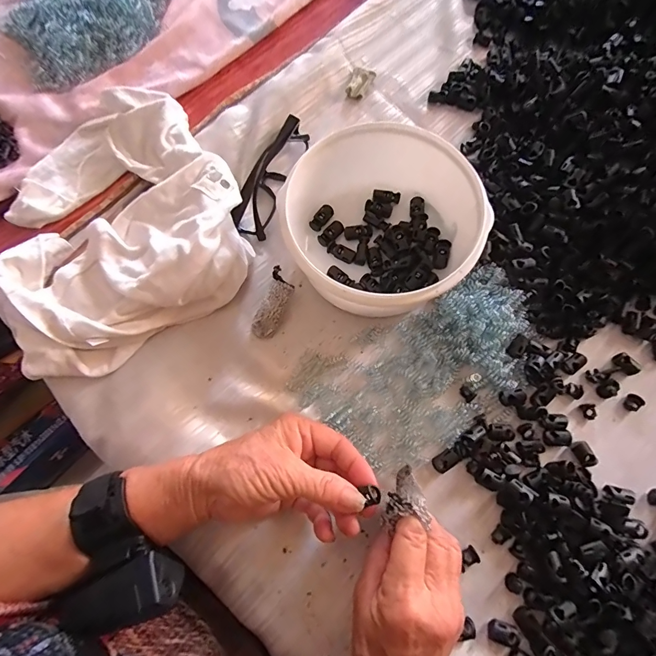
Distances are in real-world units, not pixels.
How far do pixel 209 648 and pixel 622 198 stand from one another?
50.2 centimetres

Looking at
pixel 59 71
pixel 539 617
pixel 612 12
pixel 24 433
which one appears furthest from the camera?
pixel 24 433

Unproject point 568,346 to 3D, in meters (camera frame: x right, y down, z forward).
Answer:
(0.213, 0.016, 0.340)

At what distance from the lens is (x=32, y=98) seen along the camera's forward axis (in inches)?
17.91

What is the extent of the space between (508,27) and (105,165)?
0.475 meters

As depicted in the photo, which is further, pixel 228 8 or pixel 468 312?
pixel 228 8

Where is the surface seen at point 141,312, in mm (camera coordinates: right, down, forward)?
(-163, -14, 337)

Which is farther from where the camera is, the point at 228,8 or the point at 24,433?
the point at 24,433

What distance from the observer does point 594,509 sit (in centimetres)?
29.6

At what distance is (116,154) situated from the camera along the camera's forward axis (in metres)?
0.391

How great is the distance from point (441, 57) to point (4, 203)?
50.4 centimetres

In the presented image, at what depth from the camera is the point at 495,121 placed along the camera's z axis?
0.400m

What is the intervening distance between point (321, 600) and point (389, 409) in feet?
0.493

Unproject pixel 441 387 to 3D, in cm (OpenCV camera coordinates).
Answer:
(9.8, 5.1, 33.1)

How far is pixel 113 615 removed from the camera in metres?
0.234

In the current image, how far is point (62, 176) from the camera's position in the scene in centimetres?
41.7

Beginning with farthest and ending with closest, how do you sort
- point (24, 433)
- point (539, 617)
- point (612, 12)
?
point (24, 433)
point (612, 12)
point (539, 617)

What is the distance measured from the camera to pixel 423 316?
34.8cm

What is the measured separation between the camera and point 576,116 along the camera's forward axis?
0.367 metres

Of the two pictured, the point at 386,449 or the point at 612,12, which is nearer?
the point at 386,449

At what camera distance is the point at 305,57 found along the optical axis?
431 mm

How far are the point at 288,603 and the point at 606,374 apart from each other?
1.056ft

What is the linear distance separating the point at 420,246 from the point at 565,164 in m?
0.156
